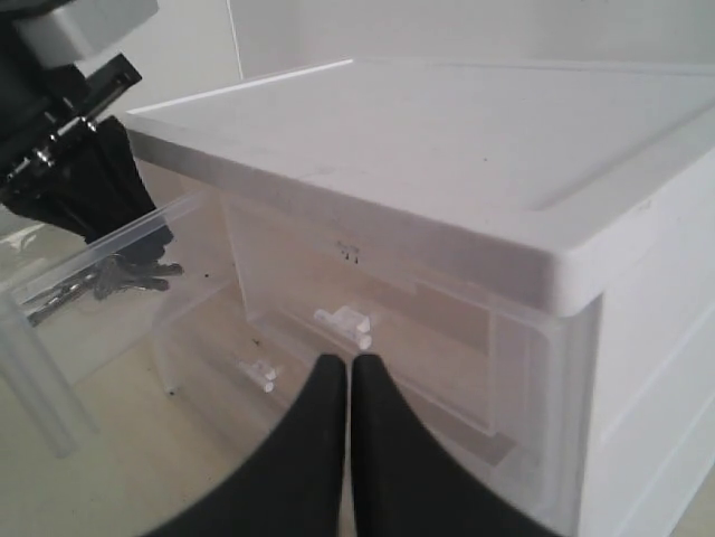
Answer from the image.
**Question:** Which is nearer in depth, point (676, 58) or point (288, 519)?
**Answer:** The closer one is point (288, 519).

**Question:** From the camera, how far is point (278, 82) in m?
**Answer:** 0.414 m, roughly.

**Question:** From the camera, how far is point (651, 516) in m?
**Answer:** Roughly 0.281 m.

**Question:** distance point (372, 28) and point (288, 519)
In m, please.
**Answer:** It comes to 0.741 m.

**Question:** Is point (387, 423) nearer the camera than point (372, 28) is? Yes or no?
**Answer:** Yes

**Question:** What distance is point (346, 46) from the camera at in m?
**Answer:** Looks like 0.771 m.

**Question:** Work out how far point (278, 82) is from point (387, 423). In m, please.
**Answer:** 0.367 m or so.

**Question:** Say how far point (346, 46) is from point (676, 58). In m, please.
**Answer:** I'd say 0.418 m.

